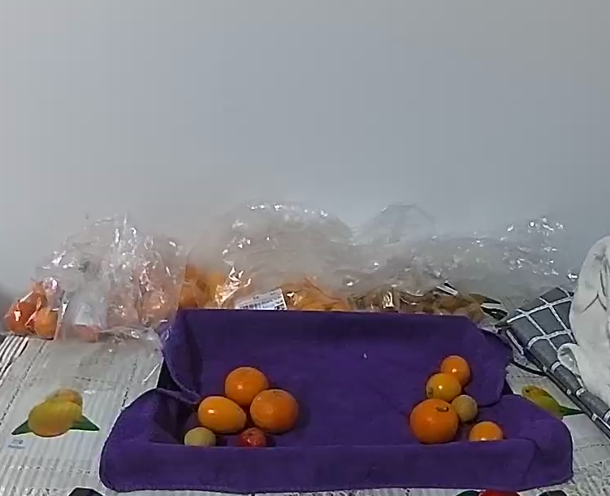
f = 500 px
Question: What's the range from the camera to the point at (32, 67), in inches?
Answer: I'd estimate 21.4 in.

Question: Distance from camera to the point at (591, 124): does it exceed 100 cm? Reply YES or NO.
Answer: NO

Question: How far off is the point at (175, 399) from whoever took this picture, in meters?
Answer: That's 0.411 m.

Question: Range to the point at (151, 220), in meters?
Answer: Around 0.633 m.

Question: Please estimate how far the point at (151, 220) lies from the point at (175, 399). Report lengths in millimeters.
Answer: Around 292 mm, point to point.

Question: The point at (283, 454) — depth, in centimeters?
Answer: Depth: 34.9 cm.

